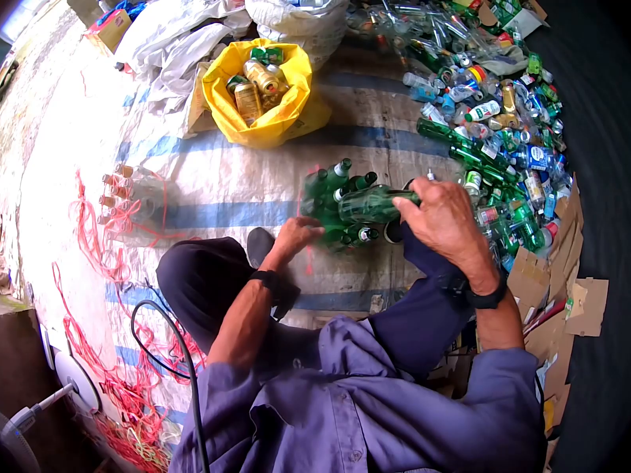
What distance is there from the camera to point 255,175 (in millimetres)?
815

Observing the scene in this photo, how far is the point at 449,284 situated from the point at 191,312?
38.7 cm

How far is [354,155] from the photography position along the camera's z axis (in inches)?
33.03

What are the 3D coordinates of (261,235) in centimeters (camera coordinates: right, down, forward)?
(-17.0, -0.2, 76.1)

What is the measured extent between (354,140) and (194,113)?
616mm

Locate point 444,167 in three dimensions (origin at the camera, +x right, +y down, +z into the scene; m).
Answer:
(0.548, -0.290, 0.901)

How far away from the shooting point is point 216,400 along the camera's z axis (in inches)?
8.61

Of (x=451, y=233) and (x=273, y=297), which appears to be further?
(x=273, y=297)

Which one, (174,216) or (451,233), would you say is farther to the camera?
(174,216)

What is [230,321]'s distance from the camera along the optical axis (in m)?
0.338

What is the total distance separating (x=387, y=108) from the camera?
88.2 cm

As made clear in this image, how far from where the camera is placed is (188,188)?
79.2cm

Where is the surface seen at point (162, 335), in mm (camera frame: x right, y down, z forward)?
(-584, 382, 743)

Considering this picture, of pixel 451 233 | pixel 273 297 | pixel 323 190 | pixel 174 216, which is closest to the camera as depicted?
pixel 451 233

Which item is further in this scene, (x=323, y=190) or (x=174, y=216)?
(x=174, y=216)

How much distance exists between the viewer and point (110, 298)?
28.46 inches

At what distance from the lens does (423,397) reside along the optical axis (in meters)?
0.255

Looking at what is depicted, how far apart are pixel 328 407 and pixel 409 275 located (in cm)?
70.5

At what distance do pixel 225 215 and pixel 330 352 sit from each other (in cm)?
59.2

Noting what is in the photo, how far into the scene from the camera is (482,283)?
24.3 cm

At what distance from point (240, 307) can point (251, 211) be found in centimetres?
50.3

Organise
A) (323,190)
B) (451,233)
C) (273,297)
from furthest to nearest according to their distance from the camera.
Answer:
(323,190) → (273,297) → (451,233)

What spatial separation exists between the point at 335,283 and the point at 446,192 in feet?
1.980
